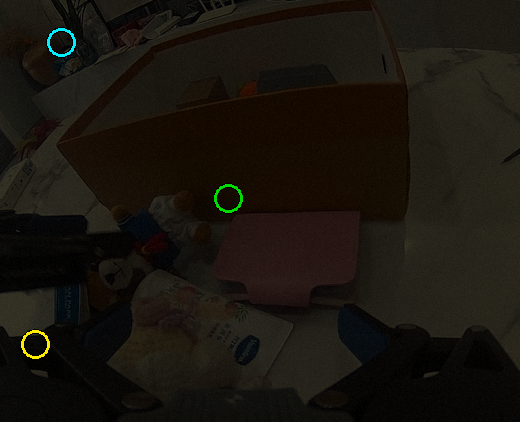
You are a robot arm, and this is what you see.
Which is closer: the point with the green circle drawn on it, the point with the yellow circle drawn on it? The point with the yellow circle drawn on it
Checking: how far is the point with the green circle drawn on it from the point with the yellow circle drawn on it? 197mm
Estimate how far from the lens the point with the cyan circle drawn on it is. 1786mm
